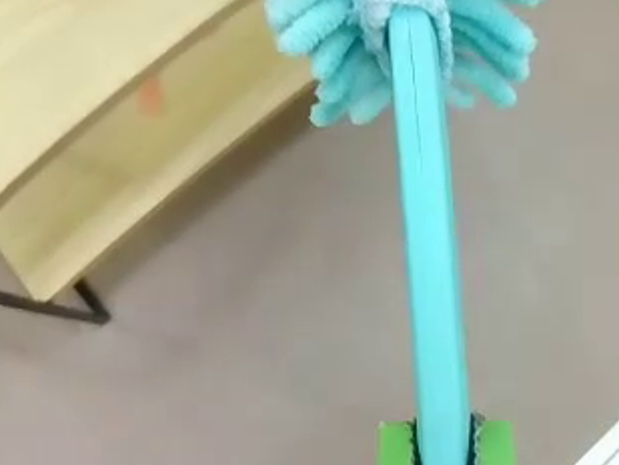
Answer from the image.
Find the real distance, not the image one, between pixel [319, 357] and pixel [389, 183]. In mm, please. 177 mm
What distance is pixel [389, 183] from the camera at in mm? 687 mm
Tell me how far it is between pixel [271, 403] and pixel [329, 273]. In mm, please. 131 mm
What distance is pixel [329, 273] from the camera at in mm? 673 mm
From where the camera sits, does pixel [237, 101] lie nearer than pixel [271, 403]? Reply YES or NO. YES
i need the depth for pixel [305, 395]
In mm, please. 654 mm
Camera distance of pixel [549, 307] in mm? 664 mm
